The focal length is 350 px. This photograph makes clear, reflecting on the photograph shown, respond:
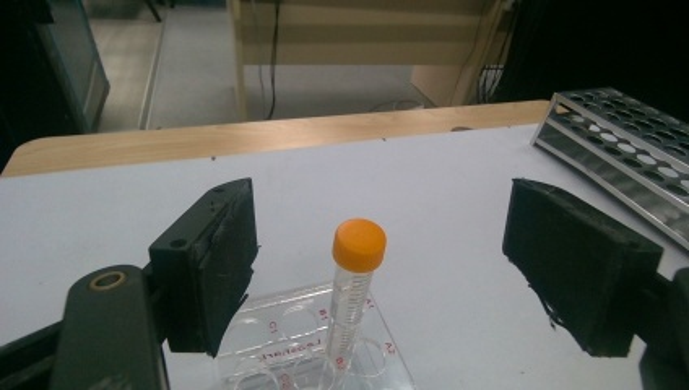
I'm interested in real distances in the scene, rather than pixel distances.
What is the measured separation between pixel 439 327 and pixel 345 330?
11.3 centimetres

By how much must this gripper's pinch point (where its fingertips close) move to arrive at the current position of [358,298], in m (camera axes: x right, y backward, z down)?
(-0.004, -0.042, 0.043)

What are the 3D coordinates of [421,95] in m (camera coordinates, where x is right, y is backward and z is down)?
(0.489, -2.229, -0.634)

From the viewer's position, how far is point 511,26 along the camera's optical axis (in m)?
1.556

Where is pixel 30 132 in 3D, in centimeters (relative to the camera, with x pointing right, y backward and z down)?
(-98.6, -109.8, -19.7)

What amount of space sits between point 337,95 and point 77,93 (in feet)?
4.115

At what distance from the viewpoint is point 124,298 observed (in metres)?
0.058

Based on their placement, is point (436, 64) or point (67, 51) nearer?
point (67, 51)

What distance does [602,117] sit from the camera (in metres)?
0.382

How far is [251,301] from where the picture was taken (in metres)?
0.246

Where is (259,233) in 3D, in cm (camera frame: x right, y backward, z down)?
(-7.1, -29.6, 3.2)

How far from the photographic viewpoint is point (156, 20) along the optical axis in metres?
2.803

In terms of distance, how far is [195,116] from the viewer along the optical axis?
175.2 centimetres

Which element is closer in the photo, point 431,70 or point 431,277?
point 431,277

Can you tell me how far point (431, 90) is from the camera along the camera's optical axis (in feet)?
7.087

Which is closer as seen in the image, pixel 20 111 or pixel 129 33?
pixel 20 111

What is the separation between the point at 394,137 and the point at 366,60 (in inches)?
48.47

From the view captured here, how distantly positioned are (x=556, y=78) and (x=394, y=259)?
50.20 inches

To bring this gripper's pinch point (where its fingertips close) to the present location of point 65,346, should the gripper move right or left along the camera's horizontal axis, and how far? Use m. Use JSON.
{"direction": "left", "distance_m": 0.048}

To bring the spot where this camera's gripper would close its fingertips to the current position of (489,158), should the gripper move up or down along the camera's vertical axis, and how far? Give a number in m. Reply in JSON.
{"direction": "up", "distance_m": 0.047}

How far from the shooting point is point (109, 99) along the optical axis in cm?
176.6

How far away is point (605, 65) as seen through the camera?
1074 millimetres

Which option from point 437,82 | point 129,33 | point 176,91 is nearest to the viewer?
point 176,91

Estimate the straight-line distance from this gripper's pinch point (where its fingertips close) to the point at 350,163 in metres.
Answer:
0.278

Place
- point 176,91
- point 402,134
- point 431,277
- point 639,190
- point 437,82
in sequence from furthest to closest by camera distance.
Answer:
point 437,82, point 176,91, point 402,134, point 639,190, point 431,277

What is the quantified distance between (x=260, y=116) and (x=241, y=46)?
411 millimetres

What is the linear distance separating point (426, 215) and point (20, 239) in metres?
0.331
